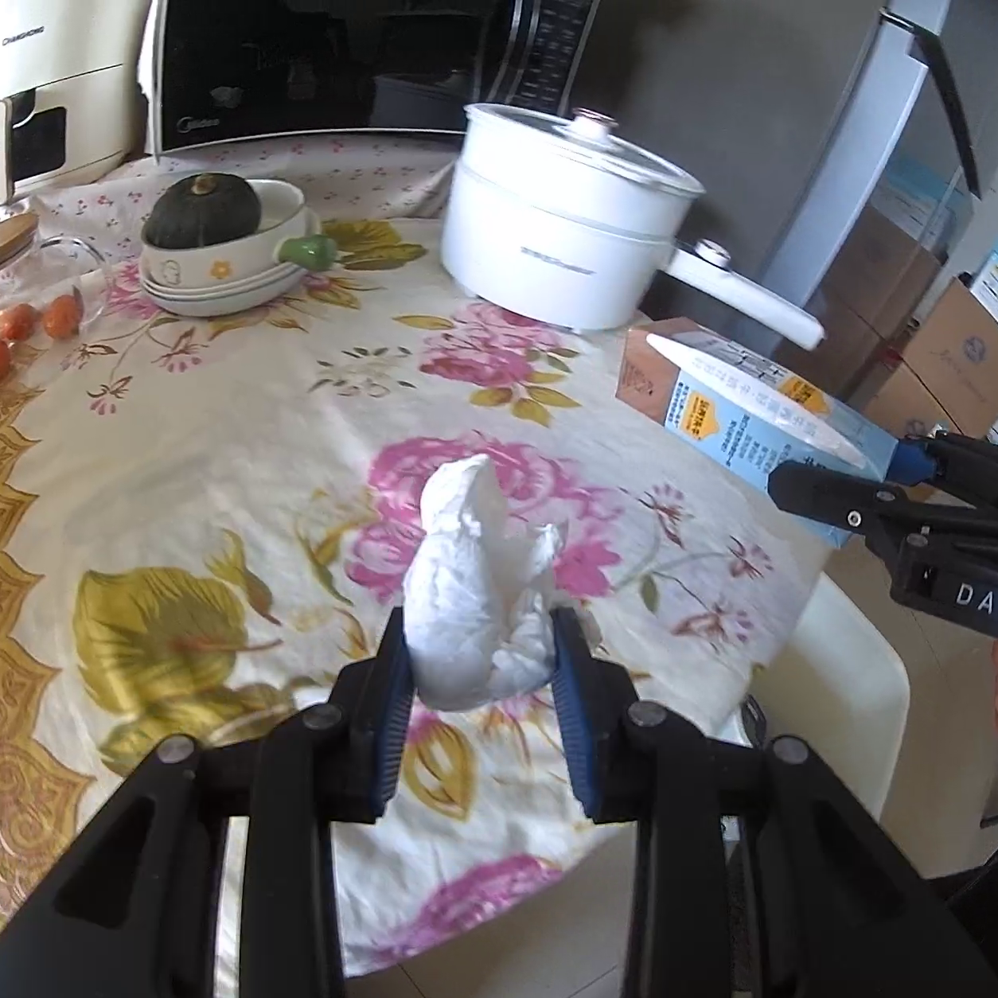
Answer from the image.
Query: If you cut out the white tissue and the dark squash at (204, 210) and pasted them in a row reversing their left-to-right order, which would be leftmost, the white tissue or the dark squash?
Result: The white tissue
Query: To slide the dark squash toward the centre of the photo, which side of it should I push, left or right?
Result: Left
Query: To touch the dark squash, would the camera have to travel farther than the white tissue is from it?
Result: Yes
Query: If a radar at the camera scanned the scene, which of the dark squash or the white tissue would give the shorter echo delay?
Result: The white tissue
